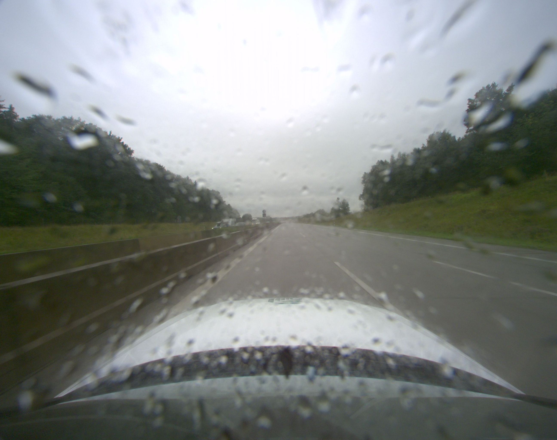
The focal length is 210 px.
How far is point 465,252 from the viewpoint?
9.16m

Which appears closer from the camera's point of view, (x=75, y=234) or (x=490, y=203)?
(x=490, y=203)

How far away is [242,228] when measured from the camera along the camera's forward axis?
2013 cm

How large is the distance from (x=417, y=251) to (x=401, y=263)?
3238mm

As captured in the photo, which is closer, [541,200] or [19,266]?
[19,266]

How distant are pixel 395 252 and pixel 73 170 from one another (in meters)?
61.2

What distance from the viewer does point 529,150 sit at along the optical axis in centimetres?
2772

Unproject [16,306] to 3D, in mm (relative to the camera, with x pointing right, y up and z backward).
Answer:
(-2660, -863, -2085)

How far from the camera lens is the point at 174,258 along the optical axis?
198 inches

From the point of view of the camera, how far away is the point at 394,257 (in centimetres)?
815

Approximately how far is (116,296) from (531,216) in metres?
23.5

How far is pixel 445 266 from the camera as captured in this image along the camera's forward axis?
6686 mm

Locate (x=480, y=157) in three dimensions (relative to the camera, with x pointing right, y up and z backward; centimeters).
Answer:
(3151, 956, -3317)

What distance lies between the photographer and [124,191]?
55.3 metres

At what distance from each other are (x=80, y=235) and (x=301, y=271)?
33578mm

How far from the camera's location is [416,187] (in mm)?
48067

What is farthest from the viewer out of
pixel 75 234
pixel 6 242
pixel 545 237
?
pixel 75 234

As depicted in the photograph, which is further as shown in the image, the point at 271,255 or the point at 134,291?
the point at 271,255

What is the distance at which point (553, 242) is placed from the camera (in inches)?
394

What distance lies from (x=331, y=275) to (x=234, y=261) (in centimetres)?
374

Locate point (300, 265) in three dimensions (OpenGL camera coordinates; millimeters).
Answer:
(628, -1565, -7097)

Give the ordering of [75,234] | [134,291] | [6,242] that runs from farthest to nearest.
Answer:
[75,234] > [6,242] > [134,291]

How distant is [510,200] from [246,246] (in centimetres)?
2463
